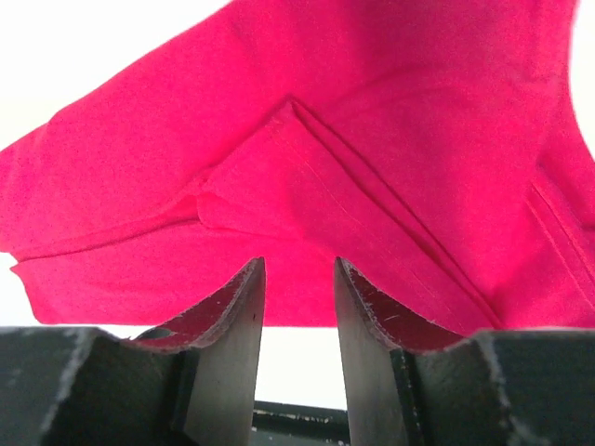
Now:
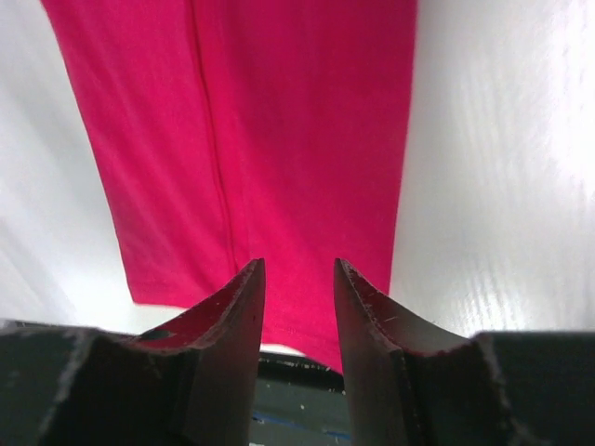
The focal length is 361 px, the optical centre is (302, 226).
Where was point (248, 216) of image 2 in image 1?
hidden
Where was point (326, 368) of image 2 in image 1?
[325, 419]
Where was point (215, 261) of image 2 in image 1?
hidden
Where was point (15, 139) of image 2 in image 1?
hidden
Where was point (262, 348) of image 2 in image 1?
[265, 399]
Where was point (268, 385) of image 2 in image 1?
[270, 438]
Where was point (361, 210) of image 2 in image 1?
hidden
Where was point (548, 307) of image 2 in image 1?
hidden
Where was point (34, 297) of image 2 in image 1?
hidden
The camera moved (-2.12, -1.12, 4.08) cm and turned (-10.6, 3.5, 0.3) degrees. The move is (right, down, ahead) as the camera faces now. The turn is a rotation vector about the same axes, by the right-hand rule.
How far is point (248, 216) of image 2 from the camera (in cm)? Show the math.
Match in image 1: hidden, so can't triangulate
Estimated depth ≈ 25.6 cm
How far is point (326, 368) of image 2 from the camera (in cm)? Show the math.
Match in image 1: (325, 419)
Lens distortion: small
With the camera's turn undone = (325, 419) rotated by (10.6, -3.5, -0.3) degrees = (303, 340)
Disparity in y = 340 − 368 = -28 px
Pixels from centre = 340 − 226 = 114 px
Depth = (focal length × move down − pixels from centre × move ahead) / disparity = (361 × (-1.12) − 114 × 4.08) / (-28) = (-404.32 − 465.12) / (-28) = -869.44 / (-28) = 31.1 cm
